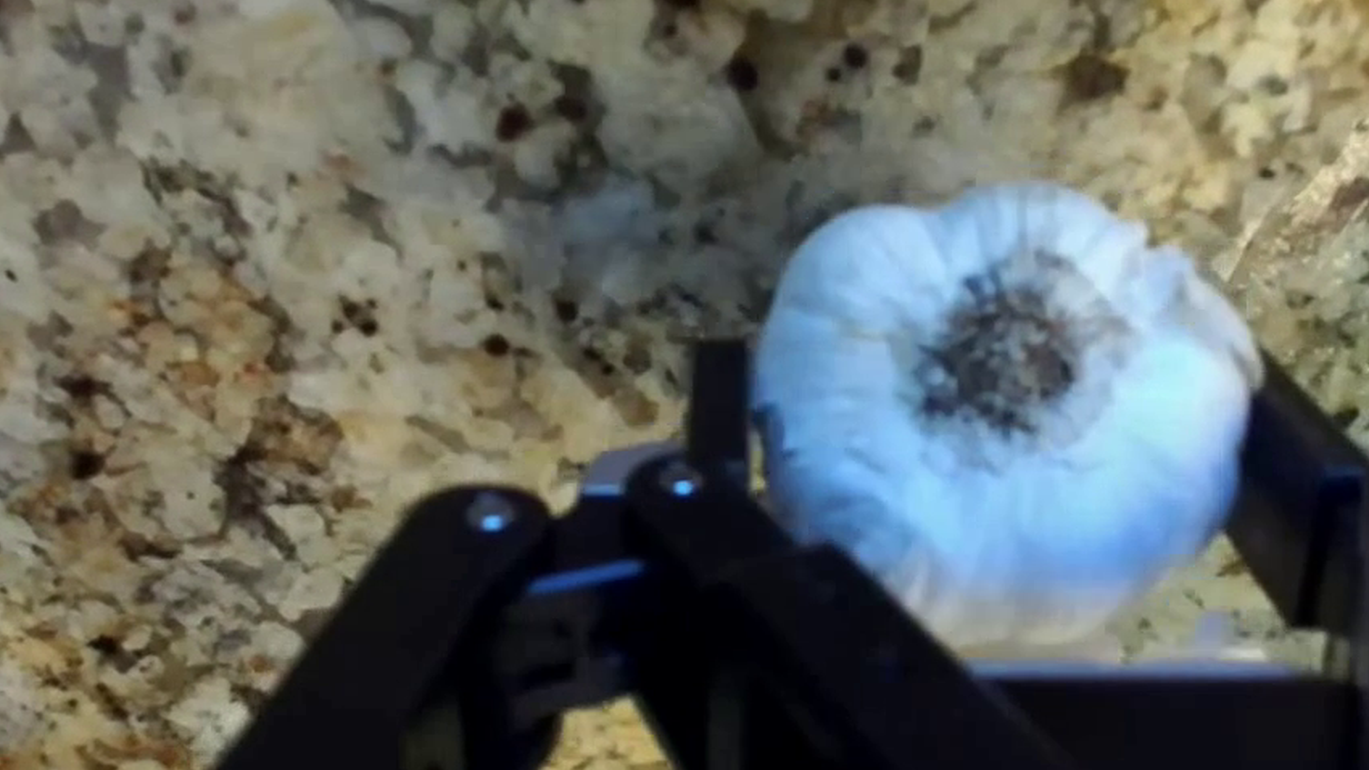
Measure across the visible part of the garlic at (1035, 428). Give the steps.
Physical size ≈ 6.4 cm
Edge pixels: (793, 255), (1202, 547)
Apparent size = sqrt((1202 - 793)^2 + (547 - 255)^2) = 503 px
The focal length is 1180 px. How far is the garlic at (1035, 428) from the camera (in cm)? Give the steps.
Distance = focal length * physical size / apparent size = 1180 * 6.4 / 503 = 15.0 cm
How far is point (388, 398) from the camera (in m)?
0.210
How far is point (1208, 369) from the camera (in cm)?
15.0
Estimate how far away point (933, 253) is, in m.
0.156
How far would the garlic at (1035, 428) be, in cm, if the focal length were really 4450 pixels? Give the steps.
Distance = focal length * physical size / apparent size = 4450 * 6.4 / 503 = 56.6 cm
